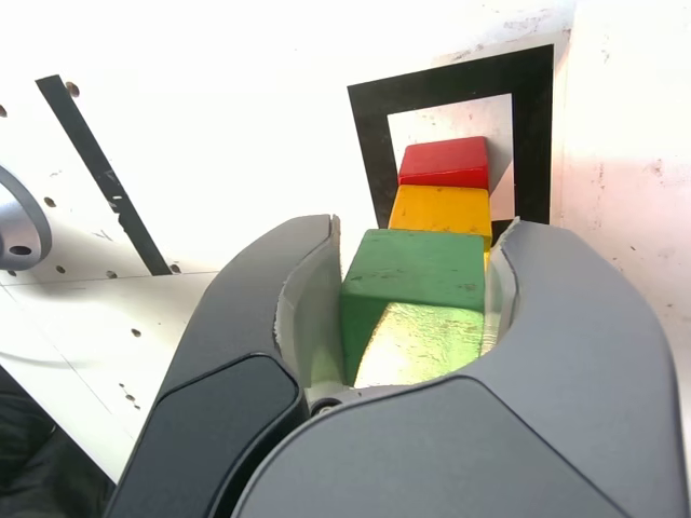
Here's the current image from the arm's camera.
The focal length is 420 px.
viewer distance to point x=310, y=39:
20.7 centimetres
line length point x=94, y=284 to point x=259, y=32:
26.2 centimetres
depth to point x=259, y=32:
21.1 centimetres
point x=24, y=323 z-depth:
41.8 centimetres
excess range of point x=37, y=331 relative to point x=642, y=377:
36.1 centimetres
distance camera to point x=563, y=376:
6.2 centimetres
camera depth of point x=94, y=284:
35.7 centimetres
